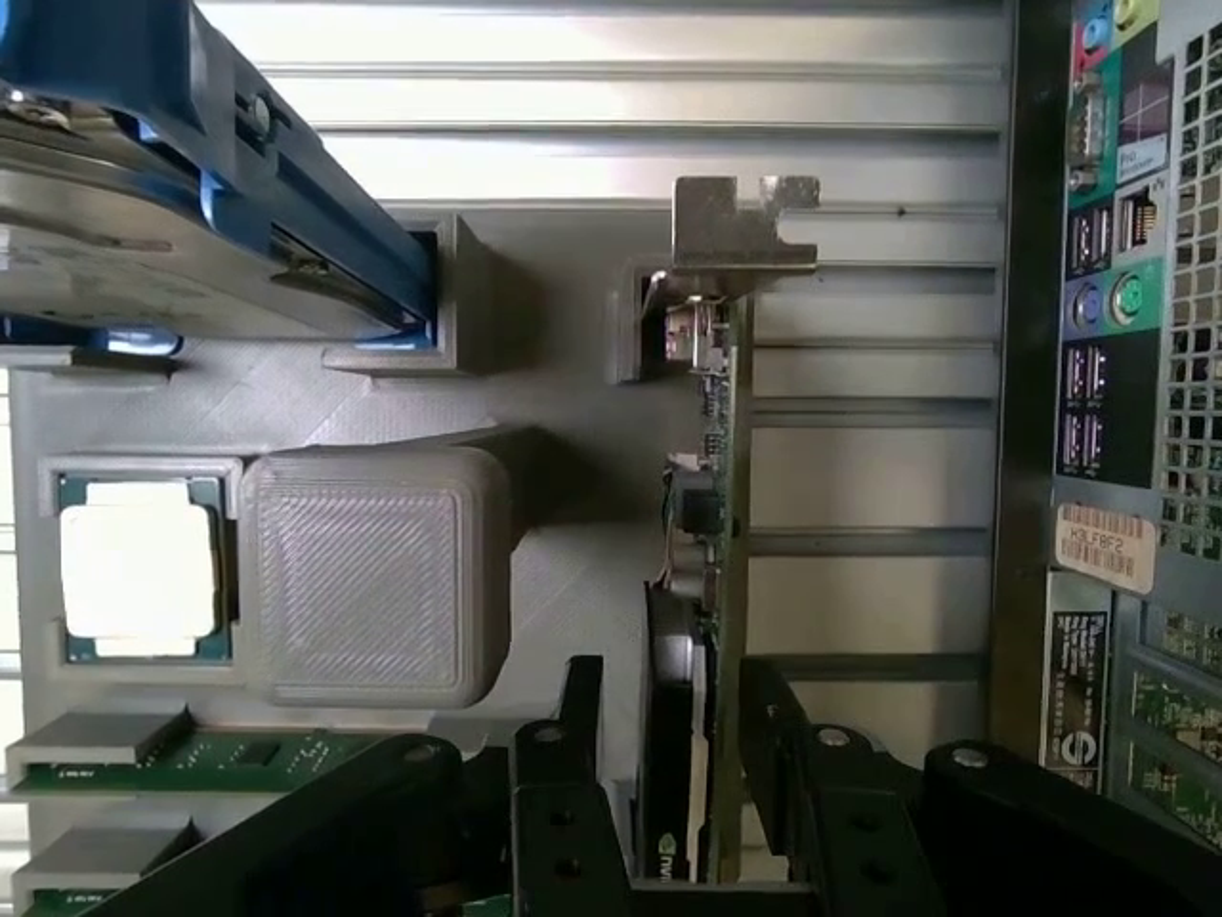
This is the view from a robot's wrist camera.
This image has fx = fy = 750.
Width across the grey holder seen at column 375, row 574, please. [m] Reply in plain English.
For the grey holder seen at column 375, row 574, the width is 0.029 metres.

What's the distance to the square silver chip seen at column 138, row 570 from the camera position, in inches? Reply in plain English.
Seen from the camera, the square silver chip seen at column 138, row 570 lies at a depth of 8.2 inches.

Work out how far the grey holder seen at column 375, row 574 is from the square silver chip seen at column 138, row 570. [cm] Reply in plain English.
The grey holder seen at column 375, row 574 and the square silver chip seen at column 138, row 570 sit about 16.7 centimetres from each other.

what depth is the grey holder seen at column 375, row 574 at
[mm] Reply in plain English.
The grey holder seen at column 375, row 574 sits 80 millimetres from the camera.

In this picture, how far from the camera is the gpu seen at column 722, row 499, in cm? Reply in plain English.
Seen from the camera, the gpu seen at column 722, row 499 lies at a depth of 14.5 centimetres.

